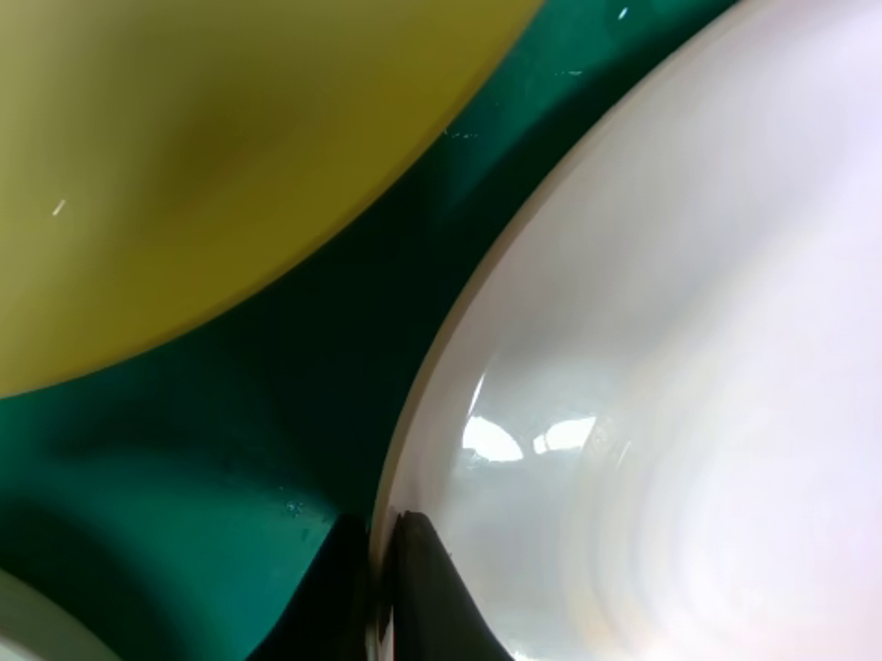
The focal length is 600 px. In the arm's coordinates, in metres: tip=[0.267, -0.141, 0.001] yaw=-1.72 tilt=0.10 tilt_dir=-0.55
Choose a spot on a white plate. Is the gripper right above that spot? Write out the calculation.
White plate: pixel (678, 458)
Spot straight below the gripper: (374, 509)
Offset right in the image ≈ 0.051 m
Offset up in the image ≈ 0.011 m
Image right, in the arm's axes = (cos(yaw), sin(yaw)) = (cos(-1.72), sin(-1.72)) = (-0.149, -0.989)
Image up, in the arm's axes = (-sin(yaw), cos(yaw)) = (0.989, -0.149)
Move = offset right × image right + offset up × image up = 0.051 × (-0.149, -0.989) + 0.011 × (0.989, -0.149) = (0.003, -0.052) m
Goal = tip + move = (0.267, -0.141) + (0.003, -0.052) = (0.270, -0.193) m
Distance to move = √(0.003² + (-0.052)²) = 0.052 m
Lined up (within 0.02 m)? 0.052 ≥ 0.02, so no
